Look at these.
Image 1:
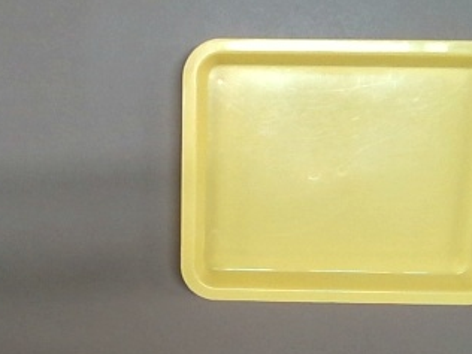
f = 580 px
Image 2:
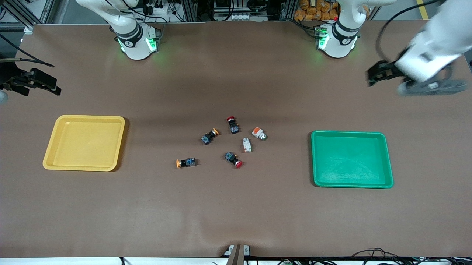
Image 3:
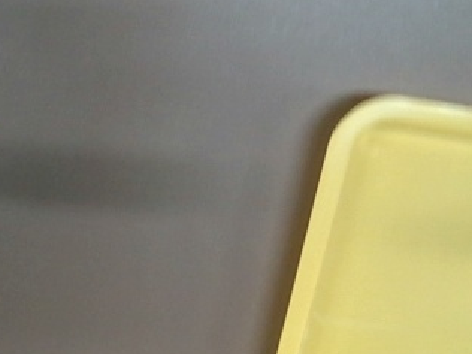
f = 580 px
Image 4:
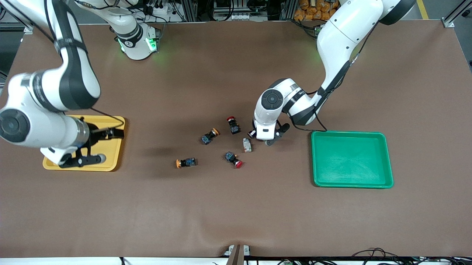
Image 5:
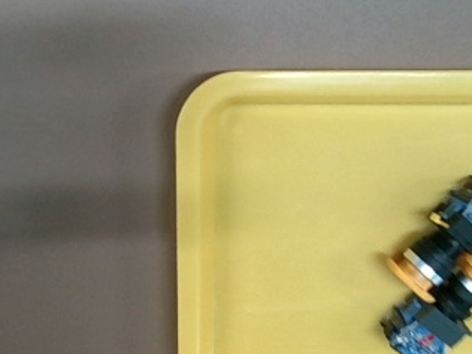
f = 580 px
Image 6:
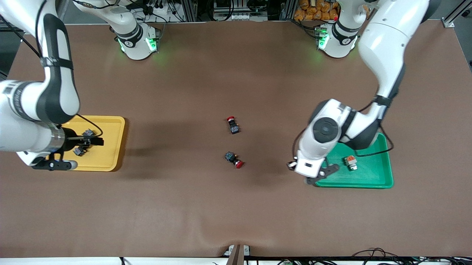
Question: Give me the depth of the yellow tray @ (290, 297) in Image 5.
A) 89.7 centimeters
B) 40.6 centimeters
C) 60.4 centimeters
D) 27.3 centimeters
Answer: B

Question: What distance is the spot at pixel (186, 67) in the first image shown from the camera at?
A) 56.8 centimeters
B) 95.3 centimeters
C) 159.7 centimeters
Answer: A

